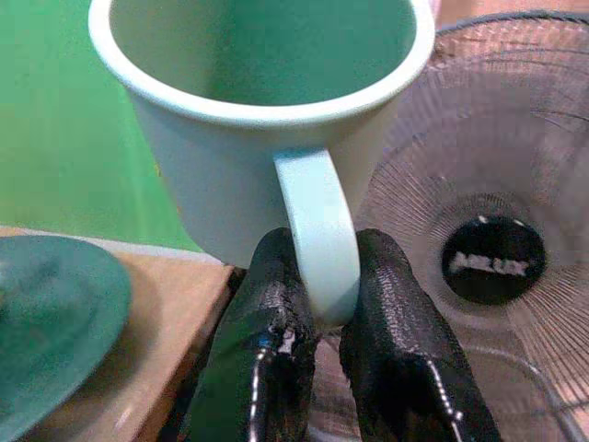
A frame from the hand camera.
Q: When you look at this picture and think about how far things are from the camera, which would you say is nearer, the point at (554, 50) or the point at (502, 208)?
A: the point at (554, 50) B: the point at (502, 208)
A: A
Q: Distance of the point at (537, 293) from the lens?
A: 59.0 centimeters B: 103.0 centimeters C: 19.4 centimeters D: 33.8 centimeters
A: D
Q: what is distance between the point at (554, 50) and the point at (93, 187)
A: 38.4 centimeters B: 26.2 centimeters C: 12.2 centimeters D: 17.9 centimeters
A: A
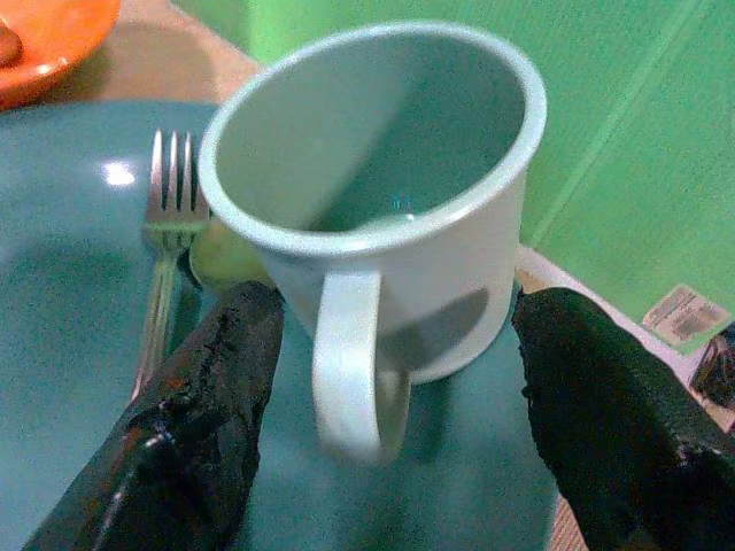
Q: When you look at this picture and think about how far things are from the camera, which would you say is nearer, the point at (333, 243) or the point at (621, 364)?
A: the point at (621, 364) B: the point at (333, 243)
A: A
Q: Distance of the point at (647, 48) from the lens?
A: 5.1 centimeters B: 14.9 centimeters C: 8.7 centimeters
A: B
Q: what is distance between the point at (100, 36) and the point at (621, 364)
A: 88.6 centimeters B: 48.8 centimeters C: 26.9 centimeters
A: C
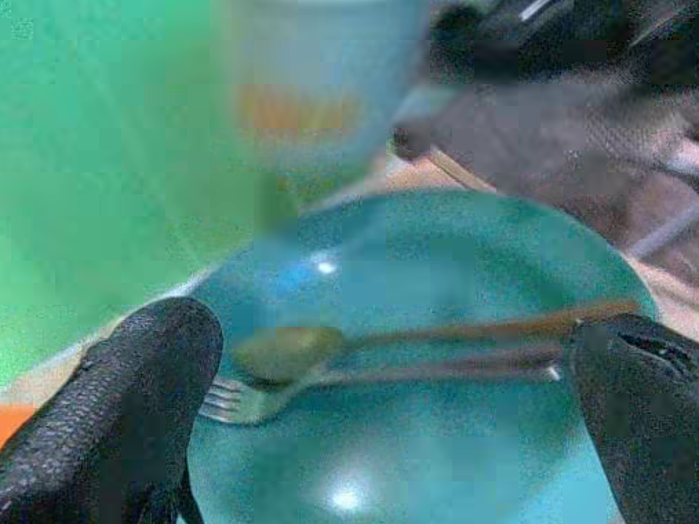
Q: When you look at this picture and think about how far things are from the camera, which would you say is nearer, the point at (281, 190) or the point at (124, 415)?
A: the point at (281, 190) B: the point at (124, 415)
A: B
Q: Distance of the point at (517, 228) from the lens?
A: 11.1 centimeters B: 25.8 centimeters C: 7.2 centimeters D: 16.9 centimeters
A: B
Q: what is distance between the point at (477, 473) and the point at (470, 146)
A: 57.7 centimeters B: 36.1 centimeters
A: B
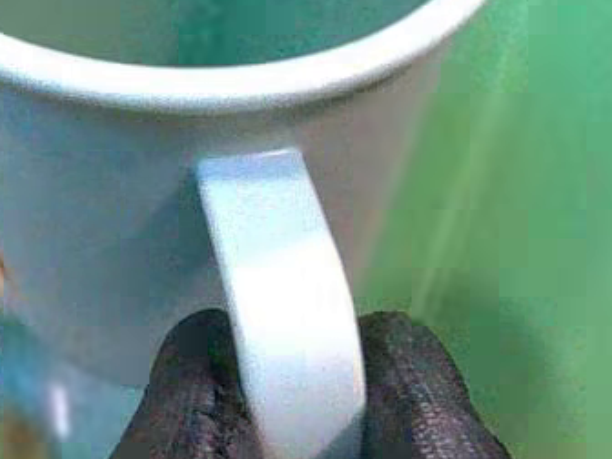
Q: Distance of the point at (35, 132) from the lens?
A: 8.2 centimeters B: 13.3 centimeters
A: A
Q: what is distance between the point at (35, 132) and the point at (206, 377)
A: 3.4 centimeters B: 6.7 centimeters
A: A
